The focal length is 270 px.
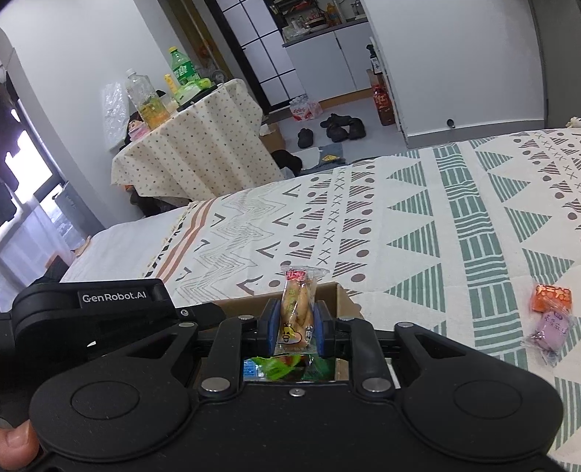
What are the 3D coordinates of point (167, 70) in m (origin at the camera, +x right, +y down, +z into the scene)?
(-0.729, -0.972, 1.273)

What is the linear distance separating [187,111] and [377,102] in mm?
1291

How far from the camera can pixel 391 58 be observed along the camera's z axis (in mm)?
1053

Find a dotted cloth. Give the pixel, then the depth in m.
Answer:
(193, 144), 0.744 m

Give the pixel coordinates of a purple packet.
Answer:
(549,328)

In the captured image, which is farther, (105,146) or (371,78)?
(371,78)

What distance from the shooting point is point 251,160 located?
85.5 cm

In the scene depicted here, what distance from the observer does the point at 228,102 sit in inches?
30.23

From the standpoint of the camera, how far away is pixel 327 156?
160.0cm

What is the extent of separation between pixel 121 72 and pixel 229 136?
1246 mm

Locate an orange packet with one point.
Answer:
(551, 297)

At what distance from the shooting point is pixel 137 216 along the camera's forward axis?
4.766ft

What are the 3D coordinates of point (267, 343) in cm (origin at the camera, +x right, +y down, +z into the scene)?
(-0.8, 3.8, 9.1)

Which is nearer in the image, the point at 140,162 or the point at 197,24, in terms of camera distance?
the point at 140,162

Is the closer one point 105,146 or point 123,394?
point 123,394

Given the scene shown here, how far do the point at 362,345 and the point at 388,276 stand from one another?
9.84 inches

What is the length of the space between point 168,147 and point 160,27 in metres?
1.248

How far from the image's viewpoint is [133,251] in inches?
27.38

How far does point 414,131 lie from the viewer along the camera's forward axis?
4.263ft

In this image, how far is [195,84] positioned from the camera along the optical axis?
732mm

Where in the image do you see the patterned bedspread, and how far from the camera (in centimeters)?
(417, 225), 34.9 centimeters
